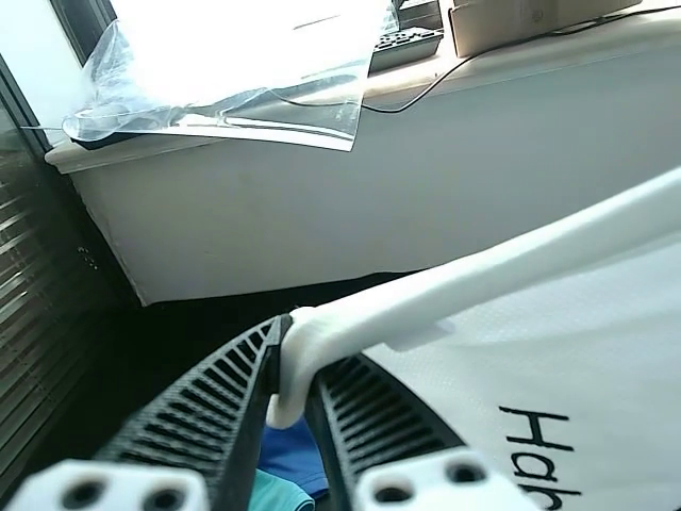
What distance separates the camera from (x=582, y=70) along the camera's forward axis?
21.72 inches

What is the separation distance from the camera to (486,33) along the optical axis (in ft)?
1.789

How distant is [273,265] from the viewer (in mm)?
827

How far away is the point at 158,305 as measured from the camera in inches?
37.02

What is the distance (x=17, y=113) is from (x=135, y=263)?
302mm

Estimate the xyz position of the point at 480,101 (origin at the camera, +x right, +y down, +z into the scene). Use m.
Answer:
(0.187, -0.180, 0.597)

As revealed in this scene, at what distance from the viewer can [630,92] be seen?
554 millimetres

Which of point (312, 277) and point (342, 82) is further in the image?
point (312, 277)

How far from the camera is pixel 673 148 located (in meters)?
0.580

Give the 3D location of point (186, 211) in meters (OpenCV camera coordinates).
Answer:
(-0.235, -0.061, 0.801)

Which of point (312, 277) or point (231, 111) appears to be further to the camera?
point (312, 277)

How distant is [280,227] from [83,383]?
403 mm

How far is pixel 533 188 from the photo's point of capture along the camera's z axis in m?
0.650

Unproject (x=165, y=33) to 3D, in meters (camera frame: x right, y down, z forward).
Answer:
(-0.254, -0.334, 0.757)

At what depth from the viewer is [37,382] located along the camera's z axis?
73.0 centimetres

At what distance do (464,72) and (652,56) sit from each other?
0.661ft

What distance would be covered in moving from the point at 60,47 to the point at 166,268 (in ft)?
1.358

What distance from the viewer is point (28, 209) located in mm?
757

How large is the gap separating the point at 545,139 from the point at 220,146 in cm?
44.5

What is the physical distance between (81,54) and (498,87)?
0.704 m
